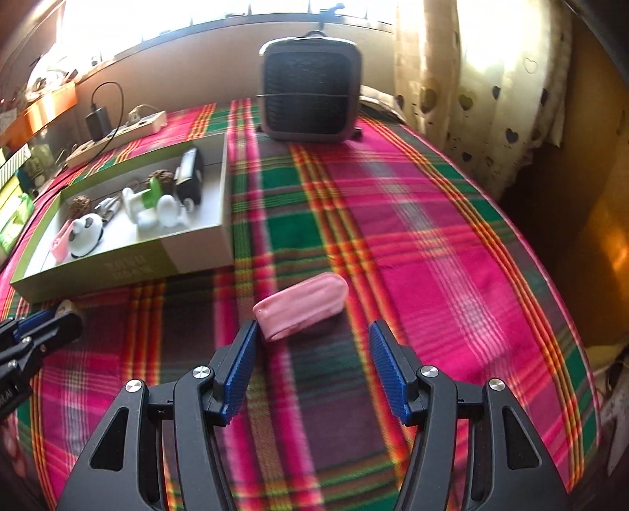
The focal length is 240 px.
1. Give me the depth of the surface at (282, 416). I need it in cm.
Depth: 9.9 cm.
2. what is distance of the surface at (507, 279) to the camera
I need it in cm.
Roughly 15.3 cm.
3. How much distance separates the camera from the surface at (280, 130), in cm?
That's 25.1 cm.
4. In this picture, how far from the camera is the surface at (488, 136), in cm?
It's about 53.3 cm away.
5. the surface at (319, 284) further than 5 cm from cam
yes
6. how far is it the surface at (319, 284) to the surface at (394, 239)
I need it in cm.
About 8.5 cm.
